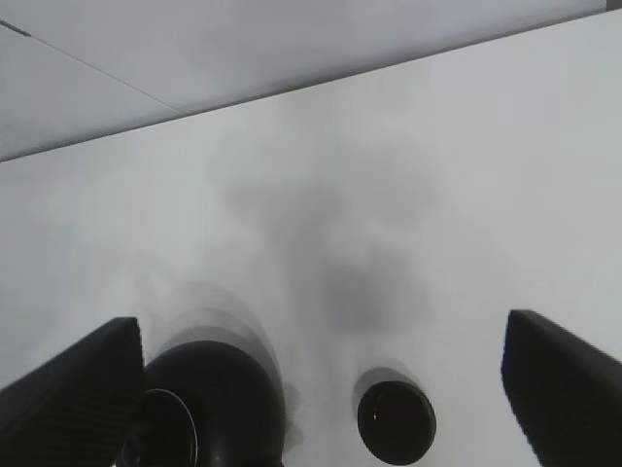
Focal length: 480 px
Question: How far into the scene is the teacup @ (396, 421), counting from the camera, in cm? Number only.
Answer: 32.9

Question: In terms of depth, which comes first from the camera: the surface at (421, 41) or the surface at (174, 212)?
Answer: surface at (421, 41)

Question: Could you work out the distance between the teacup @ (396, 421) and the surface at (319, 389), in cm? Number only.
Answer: 6.8

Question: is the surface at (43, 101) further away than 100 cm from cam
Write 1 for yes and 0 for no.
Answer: 0

